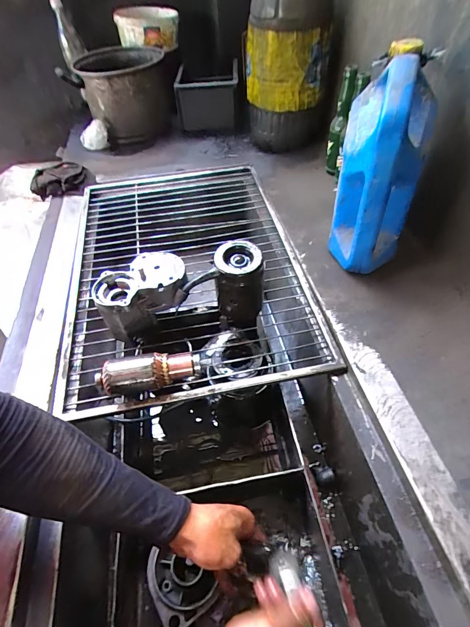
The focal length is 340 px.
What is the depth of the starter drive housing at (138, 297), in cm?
54.3
